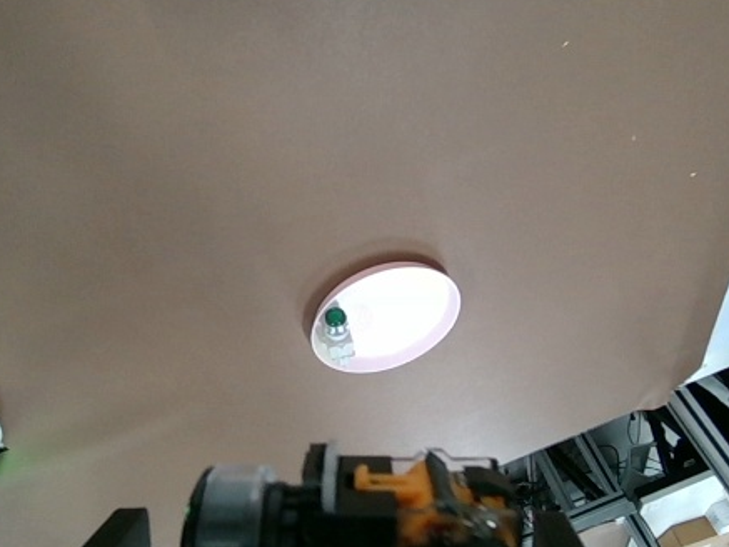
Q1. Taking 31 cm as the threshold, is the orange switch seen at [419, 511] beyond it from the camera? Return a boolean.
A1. false

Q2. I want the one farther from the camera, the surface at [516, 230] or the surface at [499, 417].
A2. The farther one is the surface at [499, 417].

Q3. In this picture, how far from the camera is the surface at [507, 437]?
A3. 112.6 cm from the camera.

